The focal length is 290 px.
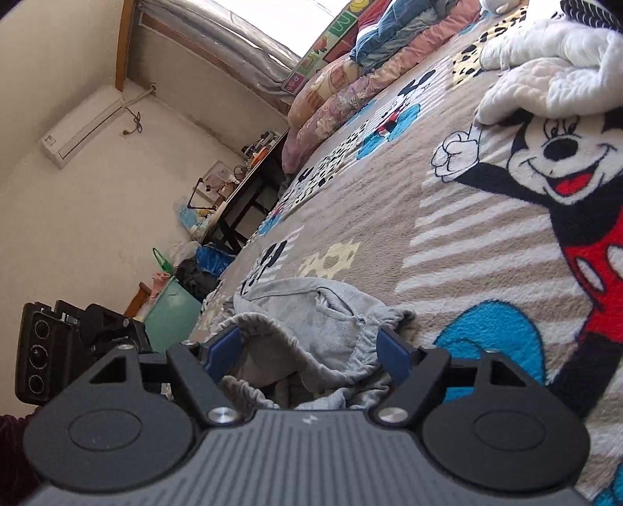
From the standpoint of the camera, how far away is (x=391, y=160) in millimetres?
382

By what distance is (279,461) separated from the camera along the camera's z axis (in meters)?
0.04

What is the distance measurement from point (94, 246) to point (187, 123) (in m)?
1.39

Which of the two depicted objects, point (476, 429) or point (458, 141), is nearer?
point (476, 429)

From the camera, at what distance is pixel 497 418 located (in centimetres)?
4.7

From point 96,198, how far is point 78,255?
0.47 meters

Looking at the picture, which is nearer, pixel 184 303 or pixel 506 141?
pixel 506 141

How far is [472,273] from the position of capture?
15.8 centimetres

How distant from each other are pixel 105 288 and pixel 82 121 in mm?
1463

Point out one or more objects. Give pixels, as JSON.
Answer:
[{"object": "grey garment", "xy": [312, 323]}]

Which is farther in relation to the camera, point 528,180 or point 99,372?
point 528,180

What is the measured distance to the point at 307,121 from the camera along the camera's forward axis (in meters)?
1.37

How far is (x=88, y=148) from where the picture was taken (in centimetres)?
180.9

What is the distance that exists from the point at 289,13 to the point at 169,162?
1.55m

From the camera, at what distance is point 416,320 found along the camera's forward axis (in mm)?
176

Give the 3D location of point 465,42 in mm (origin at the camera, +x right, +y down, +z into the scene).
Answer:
(386, -541, 476)

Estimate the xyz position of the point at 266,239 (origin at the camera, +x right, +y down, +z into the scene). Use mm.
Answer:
(-130, -73, 895)

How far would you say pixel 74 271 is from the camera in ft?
5.33
